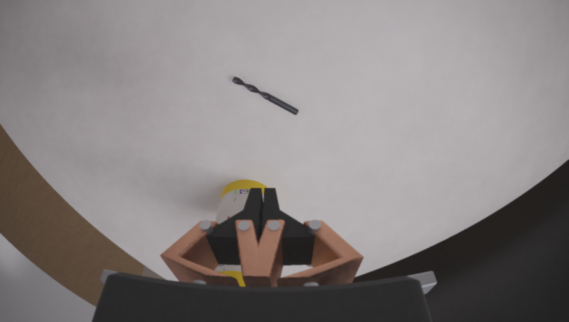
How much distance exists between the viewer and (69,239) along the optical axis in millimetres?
1662

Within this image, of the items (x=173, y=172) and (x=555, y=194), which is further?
(x=555, y=194)

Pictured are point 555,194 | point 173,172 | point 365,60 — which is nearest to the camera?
point 365,60

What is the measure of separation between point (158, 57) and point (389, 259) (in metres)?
0.43

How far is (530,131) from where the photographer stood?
0.23m

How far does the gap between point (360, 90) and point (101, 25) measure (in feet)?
0.79

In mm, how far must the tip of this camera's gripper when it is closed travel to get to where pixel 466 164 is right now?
279

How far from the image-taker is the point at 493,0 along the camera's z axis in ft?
0.47

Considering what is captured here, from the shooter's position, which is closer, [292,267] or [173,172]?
[173,172]

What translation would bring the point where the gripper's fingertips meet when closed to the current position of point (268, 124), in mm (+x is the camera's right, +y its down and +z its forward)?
(-5, -54, 107)

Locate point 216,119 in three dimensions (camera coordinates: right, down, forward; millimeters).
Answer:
(-62, -38, 219)

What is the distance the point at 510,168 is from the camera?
0.27 metres

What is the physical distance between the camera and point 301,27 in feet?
0.57

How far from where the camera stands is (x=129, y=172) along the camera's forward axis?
0.828 feet

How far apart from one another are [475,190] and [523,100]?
0.15m

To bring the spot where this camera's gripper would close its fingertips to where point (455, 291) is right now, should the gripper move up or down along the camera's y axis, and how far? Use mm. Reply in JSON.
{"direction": "down", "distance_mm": 253}

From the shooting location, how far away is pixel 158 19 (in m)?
0.16

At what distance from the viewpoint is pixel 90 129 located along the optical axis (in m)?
0.22

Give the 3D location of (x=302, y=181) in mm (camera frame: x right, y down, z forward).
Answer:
(19, 22, 265)

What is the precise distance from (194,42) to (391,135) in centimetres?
20.1

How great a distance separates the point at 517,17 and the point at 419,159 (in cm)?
20.4

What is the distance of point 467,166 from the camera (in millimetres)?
261

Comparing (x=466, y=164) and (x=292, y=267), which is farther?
(x=292, y=267)

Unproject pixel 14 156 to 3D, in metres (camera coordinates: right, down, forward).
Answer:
(-2.059, -0.033, 1.108)

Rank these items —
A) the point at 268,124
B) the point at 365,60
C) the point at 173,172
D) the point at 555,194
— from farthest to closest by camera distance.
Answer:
the point at 555,194
the point at 173,172
the point at 268,124
the point at 365,60

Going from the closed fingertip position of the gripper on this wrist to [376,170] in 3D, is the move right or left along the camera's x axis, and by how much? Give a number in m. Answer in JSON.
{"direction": "right", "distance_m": 0.109}

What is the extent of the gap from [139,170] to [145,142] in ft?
0.14
